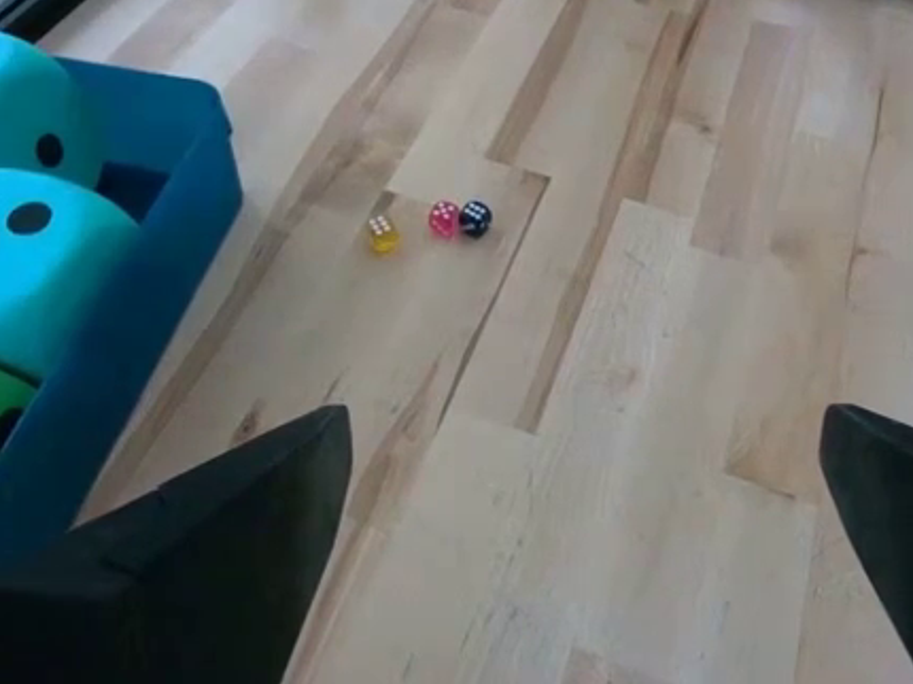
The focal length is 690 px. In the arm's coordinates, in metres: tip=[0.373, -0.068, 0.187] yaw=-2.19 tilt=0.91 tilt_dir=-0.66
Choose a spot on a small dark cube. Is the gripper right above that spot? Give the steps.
Small dark cube: pixel (472, 217)
Spot straight below the gripper: (532, 617)
Gap right in the picture ≈ -0.033 m
Gap up in the picture ≈ 0.200 m
Picture right, in the arm's axes = (cos(yaw), sin(yaw)) = (cos(-2.19), sin(-2.19)) = (-0.580, -0.814)
Picture up, in the arm's axes = (-sin(yaw), cos(yaw)) = (0.814, -0.580)
Move = gap right * picture right + gap up * picture up = -0.033 * (-0.580, -0.814) + 0.200 * (0.814, -0.580) = (0.182, -0.089) m
New position = tip + move = (0.373, -0.068) + (0.182, -0.089) = (0.555, -0.157) m
Distance to move = sqrt(0.182^2 + (-0.089)^2) = 0.203 m
Lined up (within 0.02 m)? 0.203 >= 0.02, so no
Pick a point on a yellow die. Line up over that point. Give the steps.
Yellow die: pixel (383, 230)
Spot straight below the gripper: (532, 617)
Gap right in the picture ≈ -0.082 m
Gap up in the picture ≈ 0.194 m
Picture right, in the arm's axes = (cos(yaw), sin(yaw)) = (cos(-2.19), sin(-2.19)) = (-0.580, -0.814)
Picture up, in the arm's axes = (-sin(yaw), cos(yaw)) = (0.814, -0.580)
Move = gap right * picture right + gap up * picture up = -0.082 * (-0.580, -0.814) + 0.194 * (0.814, -0.580) = (0.205, -0.046) m
New position = tip + move = (0.373, -0.068) + (0.205, -0.046) = (0.578, -0.114) m
Distance to move = sqrt(0.205^2 + (-0.046)^2) = 0.210 m
Lined up to begin with (within 0.02 m)? 0.210 >= 0.02, so no
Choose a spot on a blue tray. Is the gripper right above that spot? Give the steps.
Blue tray: pixel (190, 204)
Spot straight below the gripper: (532, 617)
Gap right in the picture ≈ -0.167 m
Gap up in the picture ≈ 0.178 m
Picture right, in the arm's axes = (cos(yaw), sin(yaw)) = (cos(-2.19), sin(-2.19)) = (-0.580, -0.814)
Picture up, in the arm's axes = (-sin(yaw), cos(yaw)) = (0.814, -0.580)
Move = gap right * picture right + gap up * picture up = -0.167 * (-0.580, -0.814) + 0.178 * (0.814, -0.580) = (0.242, 0.033) m
New position = tip + move = (0.373, -0.068) + (0.242, 0.033) = (0.615, -0.035) m
Distance to move = sqrt(0.242^2 + 0.033^2) = 0.244 m
Lined up (within 0.02 m)? 0.244 >= 0.02, so no
